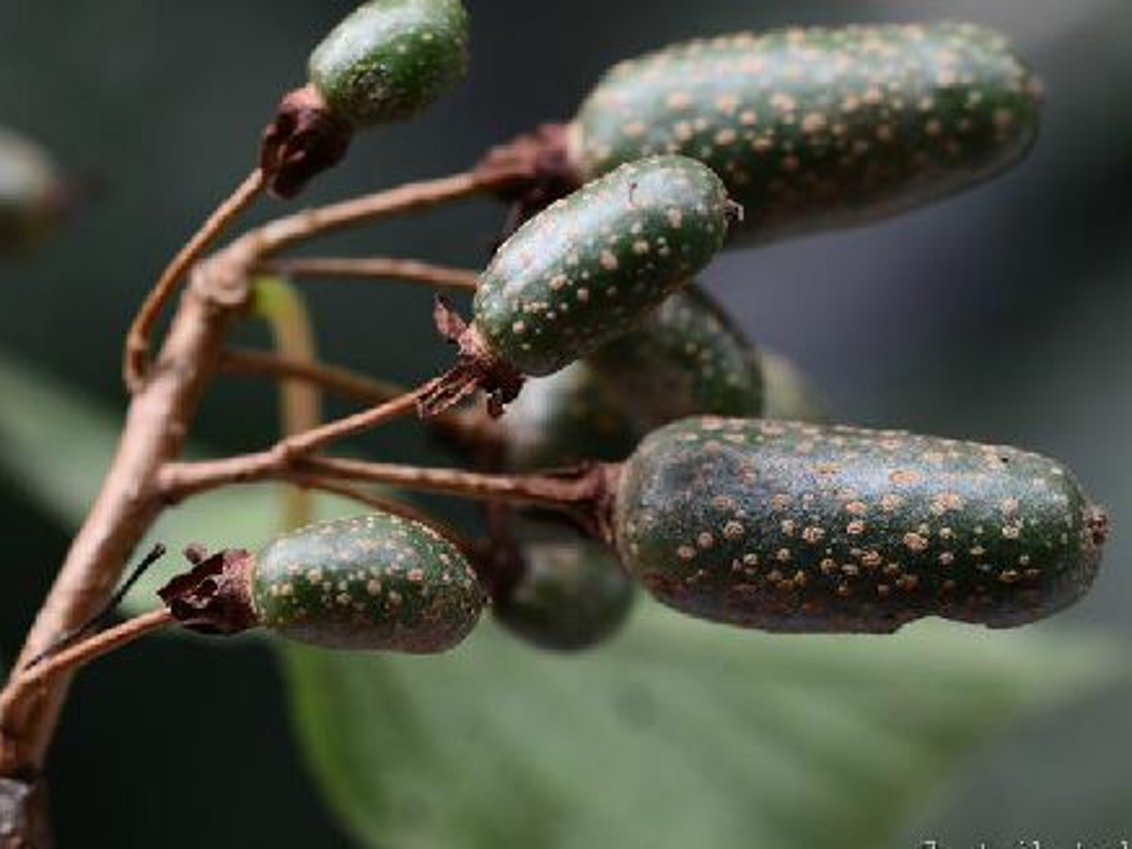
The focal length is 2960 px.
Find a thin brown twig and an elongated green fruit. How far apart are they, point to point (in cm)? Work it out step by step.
Thin brown twig: at (164, 443), depth ≈ 13.4 cm
Elongated green fruit: at (848, 526), depth ≈ 12.0 cm
Gap across the image ≈ 2.9 cm
Depth gap = 13.4 - 12.0 = 1.4 cm
Straight-line distance = √(gap across the image² + depth gap²) = √(2.9² + 1.4²) = 3.2 cm
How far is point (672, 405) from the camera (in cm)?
13.5
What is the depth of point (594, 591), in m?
0.144
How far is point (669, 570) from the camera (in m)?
0.124
